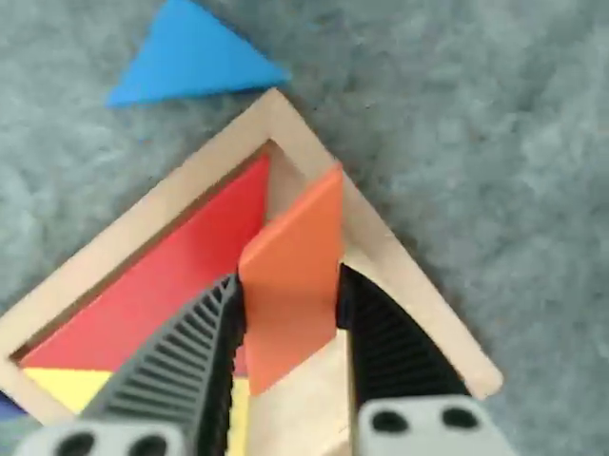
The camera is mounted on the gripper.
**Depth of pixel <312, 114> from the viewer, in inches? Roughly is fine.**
5 in

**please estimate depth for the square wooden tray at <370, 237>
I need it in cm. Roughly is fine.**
14 cm

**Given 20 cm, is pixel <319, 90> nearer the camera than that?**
yes

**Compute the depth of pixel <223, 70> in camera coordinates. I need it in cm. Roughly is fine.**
13 cm

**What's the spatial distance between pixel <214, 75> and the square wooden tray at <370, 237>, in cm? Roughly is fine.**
7 cm

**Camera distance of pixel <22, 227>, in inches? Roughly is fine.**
6 in

